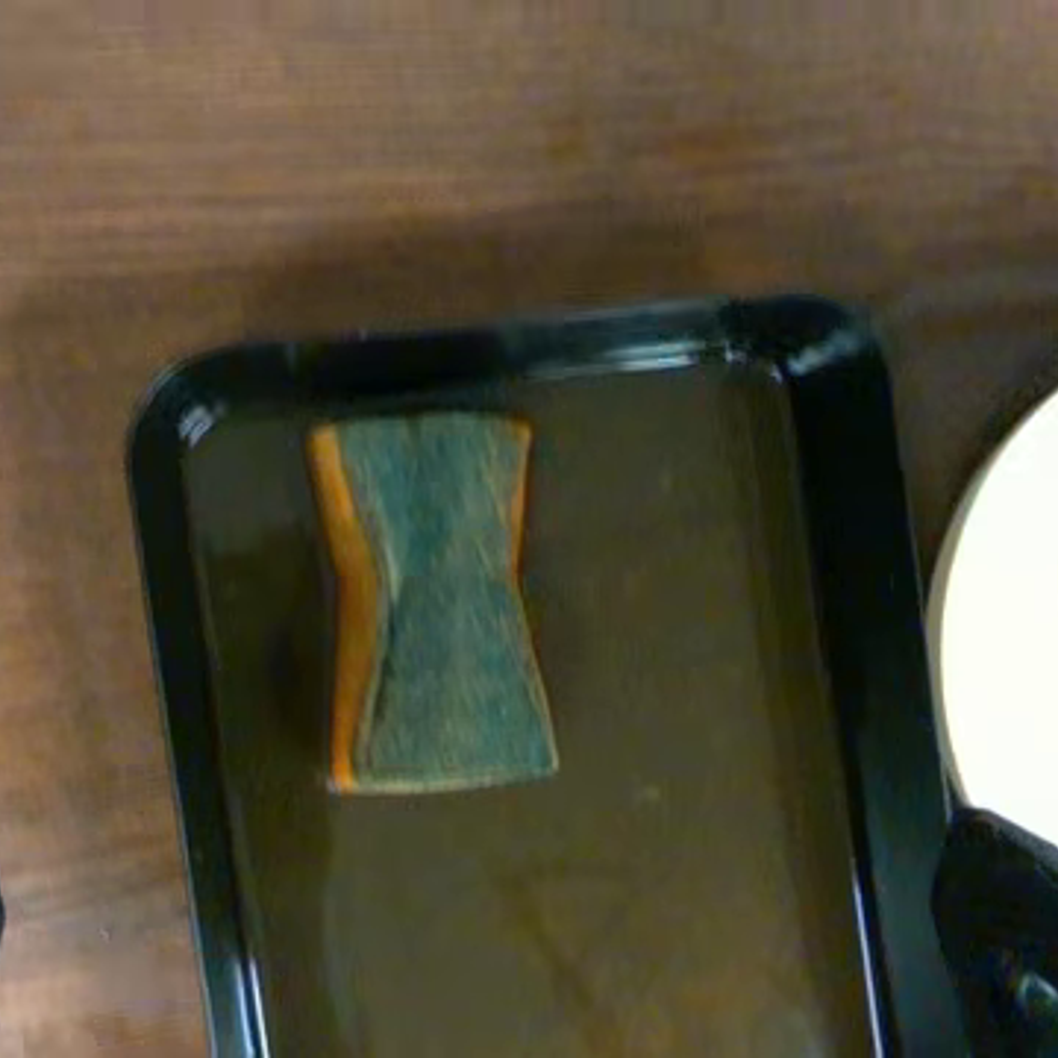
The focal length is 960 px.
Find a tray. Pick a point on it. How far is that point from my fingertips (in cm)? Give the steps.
Where the fingertips would meet: pixel (464, 868), depth ~ 9.5 cm
Tray: pixel (656, 906), depth ~ 26.8 cm
Ahead = object depth - fingertip depth = 26.8 - 9.5 = 17.3 cm
Right of the fingertips ~ 5.2 cm
Down from the fingertips ~ 7.2 cm
Straight-line distance = sqrt(ahead**2 + right**2 + down**2) = sqrt(17.3**2 + 5.2**2 + 7.2**2) = 19.4 cm
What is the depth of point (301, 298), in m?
0.260
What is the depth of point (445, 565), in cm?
23.0
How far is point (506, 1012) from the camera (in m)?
0.259
